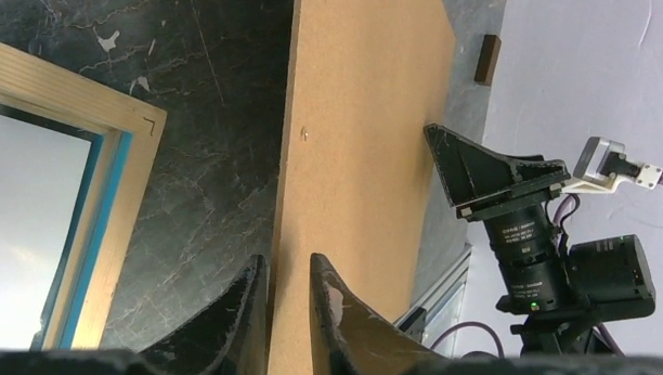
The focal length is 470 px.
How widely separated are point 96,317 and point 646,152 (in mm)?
702

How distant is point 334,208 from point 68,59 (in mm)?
130

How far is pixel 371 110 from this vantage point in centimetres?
25.9

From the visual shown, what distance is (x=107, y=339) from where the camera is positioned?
0.233 metres

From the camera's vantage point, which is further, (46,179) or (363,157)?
(363,157)

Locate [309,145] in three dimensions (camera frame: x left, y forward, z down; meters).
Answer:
(0.009, 0.173, -0.015)

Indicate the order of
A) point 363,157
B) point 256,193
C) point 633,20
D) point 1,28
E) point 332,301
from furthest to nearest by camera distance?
point 633,20 > point 256,193 > point 363,157 > point 1,28 > point 332,301

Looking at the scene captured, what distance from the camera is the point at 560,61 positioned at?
2.232ft

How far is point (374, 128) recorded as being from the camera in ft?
0.879

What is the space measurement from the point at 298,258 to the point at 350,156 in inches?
2.99

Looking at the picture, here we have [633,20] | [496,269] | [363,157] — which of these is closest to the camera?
[363,157]

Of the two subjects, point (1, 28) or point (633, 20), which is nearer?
point (1, 28)

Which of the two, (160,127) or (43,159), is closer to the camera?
(43,159)

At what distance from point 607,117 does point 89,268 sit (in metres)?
0.687

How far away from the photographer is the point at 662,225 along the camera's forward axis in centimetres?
67.0

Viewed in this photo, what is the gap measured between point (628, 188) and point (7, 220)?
73.8 centimetres

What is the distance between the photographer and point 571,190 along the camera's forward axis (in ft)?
1.463

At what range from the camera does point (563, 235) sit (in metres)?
0.459

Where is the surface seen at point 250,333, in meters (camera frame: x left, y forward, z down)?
(0.015, 0.082, 0.026)

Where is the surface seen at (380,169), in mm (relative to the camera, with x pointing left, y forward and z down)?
(-30, 297, -11)

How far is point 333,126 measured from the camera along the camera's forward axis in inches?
7.81

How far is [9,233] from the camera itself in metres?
0.175

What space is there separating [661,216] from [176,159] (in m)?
0.680
